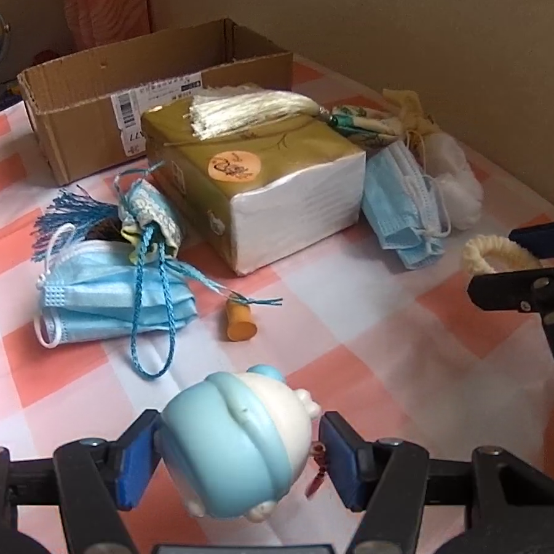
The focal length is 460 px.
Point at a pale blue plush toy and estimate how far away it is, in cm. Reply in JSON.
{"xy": [235, 438], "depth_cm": 11.6}
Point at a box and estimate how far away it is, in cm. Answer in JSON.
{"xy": [266, 191], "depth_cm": 23.5}
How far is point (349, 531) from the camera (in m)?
0.176
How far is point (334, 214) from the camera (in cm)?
27.8
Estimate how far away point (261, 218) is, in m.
0.247
